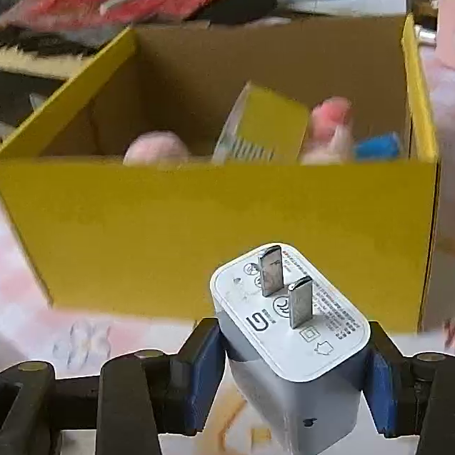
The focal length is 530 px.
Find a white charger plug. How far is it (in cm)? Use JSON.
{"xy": [296, 336], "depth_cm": 11.6}
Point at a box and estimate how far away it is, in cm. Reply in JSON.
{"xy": [117, 238], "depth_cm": 28.0}
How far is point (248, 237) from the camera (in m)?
0.264
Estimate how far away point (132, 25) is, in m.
0.647
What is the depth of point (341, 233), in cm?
25.4
